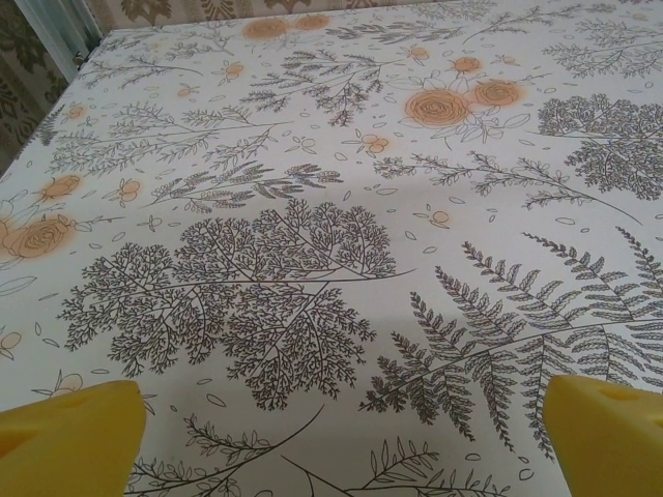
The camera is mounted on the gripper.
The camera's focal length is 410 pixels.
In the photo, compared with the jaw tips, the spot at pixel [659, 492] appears lower.
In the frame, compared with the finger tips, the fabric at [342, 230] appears higher.
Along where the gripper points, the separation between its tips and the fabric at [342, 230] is 11.5cm.
